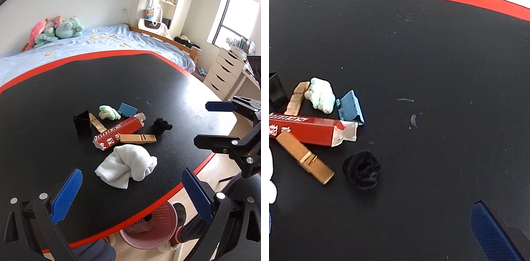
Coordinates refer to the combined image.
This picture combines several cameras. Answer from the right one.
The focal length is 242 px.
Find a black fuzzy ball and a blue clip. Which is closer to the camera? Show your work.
Black fuzzy ball: pixel (363, 170), depth ≈ 17.1 cm
Blue clip: pixel (351, 108), depth ≈ 21.4 cm
Comparison: 17.1 < 21.4
Closer: black fuzzy ball
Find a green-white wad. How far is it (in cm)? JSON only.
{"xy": [321, 94], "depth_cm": 22.1}
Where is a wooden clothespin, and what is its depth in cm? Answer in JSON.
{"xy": [305, 158], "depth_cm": 19.0}
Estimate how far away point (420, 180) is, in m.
0.181
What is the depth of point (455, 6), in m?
0.344
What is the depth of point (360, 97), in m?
0.236
